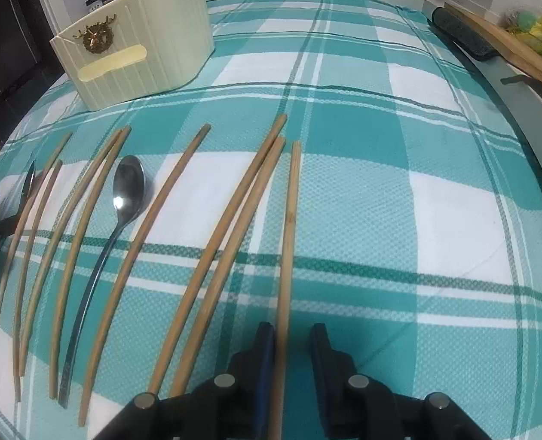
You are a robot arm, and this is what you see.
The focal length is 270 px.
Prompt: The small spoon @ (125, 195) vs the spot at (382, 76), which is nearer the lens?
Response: small spoon @ (125, 195)

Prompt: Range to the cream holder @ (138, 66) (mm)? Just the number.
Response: 213

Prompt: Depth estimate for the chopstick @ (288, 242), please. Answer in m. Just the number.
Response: 0.14

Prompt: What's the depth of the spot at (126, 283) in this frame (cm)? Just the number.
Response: 14

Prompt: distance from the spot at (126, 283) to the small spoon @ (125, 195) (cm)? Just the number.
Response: 6

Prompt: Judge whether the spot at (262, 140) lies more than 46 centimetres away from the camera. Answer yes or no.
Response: No.

